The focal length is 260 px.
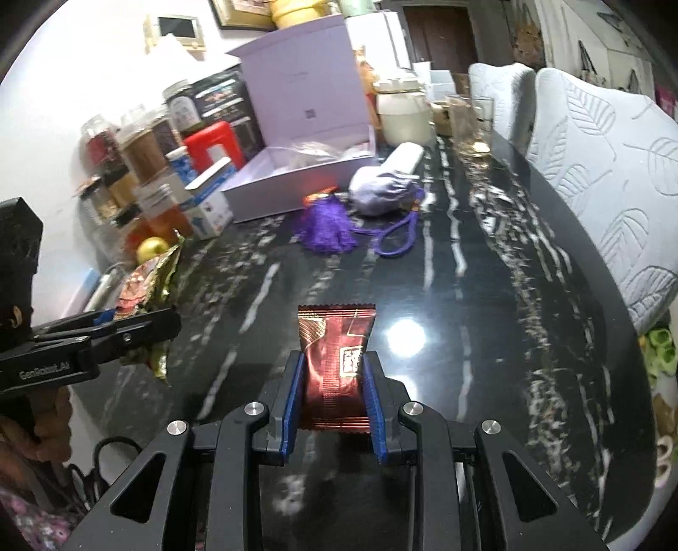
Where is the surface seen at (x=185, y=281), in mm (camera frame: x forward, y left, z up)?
(305, 194, 10)

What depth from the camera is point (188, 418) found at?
168 millimetres

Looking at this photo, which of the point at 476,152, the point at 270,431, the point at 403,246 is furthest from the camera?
the point at 476,152

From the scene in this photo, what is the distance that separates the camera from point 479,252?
0.216 m

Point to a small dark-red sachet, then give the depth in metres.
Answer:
(334, 364), 0.114 metres

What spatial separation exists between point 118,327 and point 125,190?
42.1 cm

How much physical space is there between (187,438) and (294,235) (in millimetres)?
272

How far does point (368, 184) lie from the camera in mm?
276

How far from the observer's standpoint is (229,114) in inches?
16.81

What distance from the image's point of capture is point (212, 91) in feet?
1.281

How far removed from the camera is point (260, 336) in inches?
8.34

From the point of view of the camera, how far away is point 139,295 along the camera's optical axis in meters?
0.142

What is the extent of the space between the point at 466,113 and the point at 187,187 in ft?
1.466

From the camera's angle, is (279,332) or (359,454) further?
(279,332)

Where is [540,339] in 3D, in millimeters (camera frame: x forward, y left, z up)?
(143, -150, -36)

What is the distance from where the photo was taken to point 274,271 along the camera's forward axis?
0.878 feet

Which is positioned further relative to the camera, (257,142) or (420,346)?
(257,142)

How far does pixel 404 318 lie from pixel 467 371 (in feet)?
0.203
